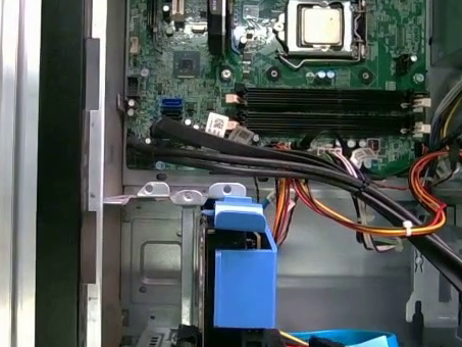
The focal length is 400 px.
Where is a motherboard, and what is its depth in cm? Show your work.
Location: (269, 38)
Edge pixels: (126, 49), (425, 54)
Apparent span = sqrt((425 - 126)^2 + (54 - 49)^2) = 299 px
Real span ≈ 24.4 cm
Depth = focal length * real span / apparent span = 400 * 24.4 / 299 = 32.6 cm
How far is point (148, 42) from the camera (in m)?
0.327
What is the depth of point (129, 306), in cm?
33.6
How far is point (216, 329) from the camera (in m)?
0.140
